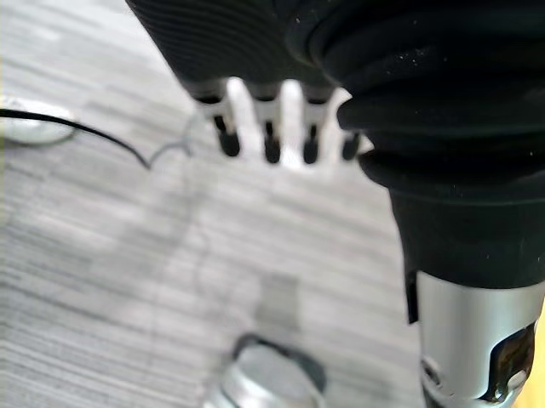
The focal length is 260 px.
1. Distance from camera: which is greater, point column 207, row 208 or point column 322, row 58? Format: JSON
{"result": "point column 207, row 208"}
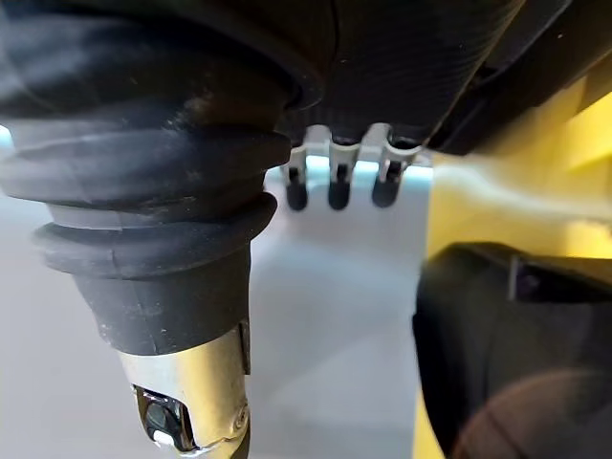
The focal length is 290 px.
2. Distance from camera: which is greater, point column 595, row 52 or point column 532, row 78? Format: JSON
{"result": "point column 532, row 78"}
